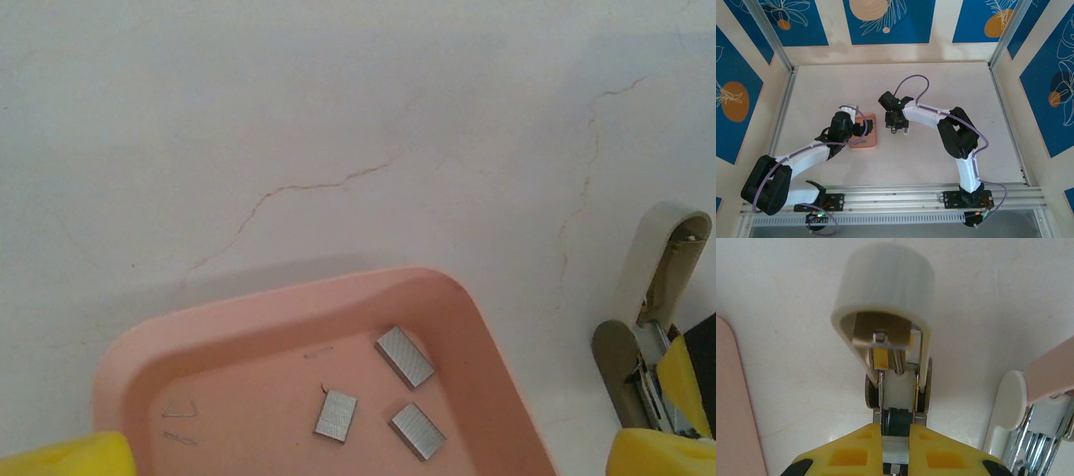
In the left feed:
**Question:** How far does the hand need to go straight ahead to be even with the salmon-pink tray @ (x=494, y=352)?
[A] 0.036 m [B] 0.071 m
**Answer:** B

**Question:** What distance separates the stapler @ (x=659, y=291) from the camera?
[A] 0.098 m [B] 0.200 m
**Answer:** B

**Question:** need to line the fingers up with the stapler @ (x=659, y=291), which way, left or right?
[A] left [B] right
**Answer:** B

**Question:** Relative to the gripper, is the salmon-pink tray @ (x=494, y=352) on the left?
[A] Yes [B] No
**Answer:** B

